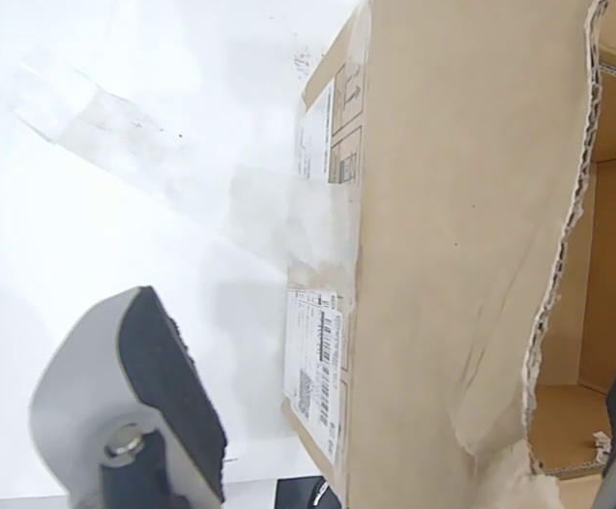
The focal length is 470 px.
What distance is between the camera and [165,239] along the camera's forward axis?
1.100 ft

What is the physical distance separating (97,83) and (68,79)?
1.6 centimetres

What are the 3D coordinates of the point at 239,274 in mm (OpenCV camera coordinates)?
(-48, 15, 347)

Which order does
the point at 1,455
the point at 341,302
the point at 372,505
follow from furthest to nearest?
the point at 1,455 → the point at 341,302 → the point at 372,505

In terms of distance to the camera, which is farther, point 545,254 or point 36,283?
point 36,283

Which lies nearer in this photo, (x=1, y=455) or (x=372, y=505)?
(x=372, y=505)

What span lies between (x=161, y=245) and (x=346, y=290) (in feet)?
0.565

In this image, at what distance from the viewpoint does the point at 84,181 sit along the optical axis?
1.063 feet

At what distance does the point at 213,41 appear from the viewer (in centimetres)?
34.2

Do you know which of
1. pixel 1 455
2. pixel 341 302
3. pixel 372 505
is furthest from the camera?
pixel 1 455

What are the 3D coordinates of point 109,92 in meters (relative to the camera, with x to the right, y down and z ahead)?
(-0.123, -0.101, 0.328)

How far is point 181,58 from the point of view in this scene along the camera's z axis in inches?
13.28

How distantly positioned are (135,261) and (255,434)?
0.491 feet

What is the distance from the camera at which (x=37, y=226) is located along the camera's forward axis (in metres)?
0.318

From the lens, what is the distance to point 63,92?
321 mm

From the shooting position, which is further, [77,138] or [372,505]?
[77,138]

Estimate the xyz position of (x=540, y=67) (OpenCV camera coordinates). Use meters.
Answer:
(0.048, -0.040, 0.092)

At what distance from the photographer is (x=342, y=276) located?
0.213 metres

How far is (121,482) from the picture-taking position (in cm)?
7.9

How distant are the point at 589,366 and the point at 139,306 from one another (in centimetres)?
44.2

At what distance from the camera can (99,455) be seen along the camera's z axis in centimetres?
8.8

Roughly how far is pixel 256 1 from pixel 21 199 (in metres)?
0.201

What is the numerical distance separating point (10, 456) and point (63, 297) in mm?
107
